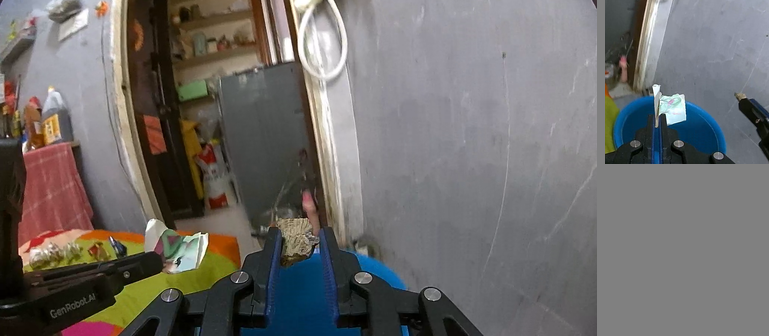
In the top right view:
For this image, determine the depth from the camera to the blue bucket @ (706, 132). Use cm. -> 35.0
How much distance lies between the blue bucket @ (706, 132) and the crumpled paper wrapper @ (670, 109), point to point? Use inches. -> 9.9
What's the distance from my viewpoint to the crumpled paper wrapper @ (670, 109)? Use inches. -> 5.5
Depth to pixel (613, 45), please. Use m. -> 0.939
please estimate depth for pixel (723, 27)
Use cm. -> 56.5
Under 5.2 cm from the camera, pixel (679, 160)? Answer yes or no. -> No.
